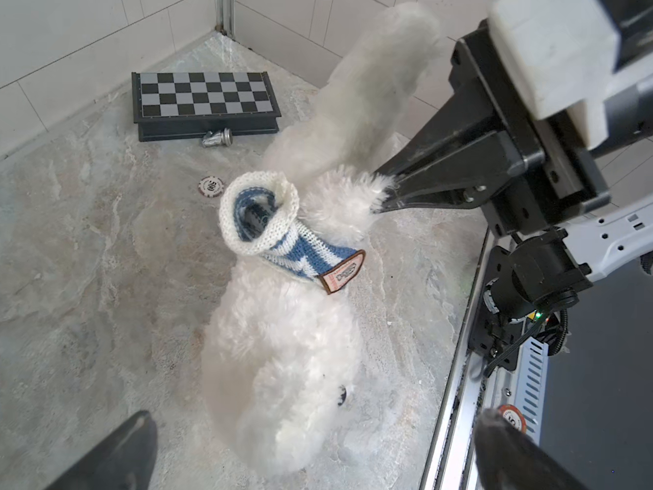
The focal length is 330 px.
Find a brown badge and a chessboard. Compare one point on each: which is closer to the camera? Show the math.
Brown badge: at (334, 279), depth ≈ 21.3 cm
Chessboard: at (184, 103), depth ≈ 57.8 cm
Comparison: 21.3 < 57.8
Closer to the camera: brown badge
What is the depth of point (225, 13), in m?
0.777
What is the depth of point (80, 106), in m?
0.594
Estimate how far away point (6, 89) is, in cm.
48.5
